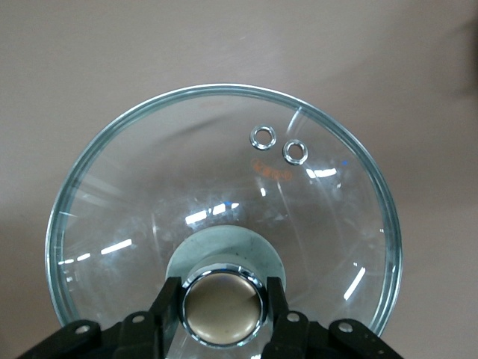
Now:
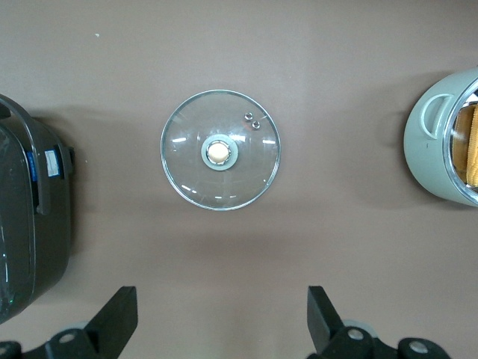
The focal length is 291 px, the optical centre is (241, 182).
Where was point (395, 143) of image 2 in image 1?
[470, 87]
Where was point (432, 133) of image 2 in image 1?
out of view
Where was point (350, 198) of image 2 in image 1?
[419, 207]
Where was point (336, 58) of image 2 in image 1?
out of view
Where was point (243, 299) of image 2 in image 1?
out of view
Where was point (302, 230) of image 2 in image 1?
hidden
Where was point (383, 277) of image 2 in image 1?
out of view
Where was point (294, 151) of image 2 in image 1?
hidden
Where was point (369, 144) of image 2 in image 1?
[424, 105]
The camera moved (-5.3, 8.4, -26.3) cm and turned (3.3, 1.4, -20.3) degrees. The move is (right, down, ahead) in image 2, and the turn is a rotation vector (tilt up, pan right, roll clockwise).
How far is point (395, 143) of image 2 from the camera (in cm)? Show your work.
Same point in image 1: (470, 87)
Lens distortion: small
With the camera's turn undone = (470, 87) rotated by (-3.3, -1.4, 20.3) degrees = (472, 188)
Disparity in x = 472 − 395 = 77 px
Pixels from centre = 472 − 241 = 231 px
Depth = (focal length × move right − pixels from centre × move ahead) ÷ disparity = (291 × (-5.3) − 231 × (-26.3)) ÷ 77 = (-1542.3 − (-6075.3)) ÷ 77 = 4533 ÷ 77 = 58.9 cm
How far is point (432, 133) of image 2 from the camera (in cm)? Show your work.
Same point in image 1: out of view, so can't triangulate
Depth by eye ≈ 47.4 cm
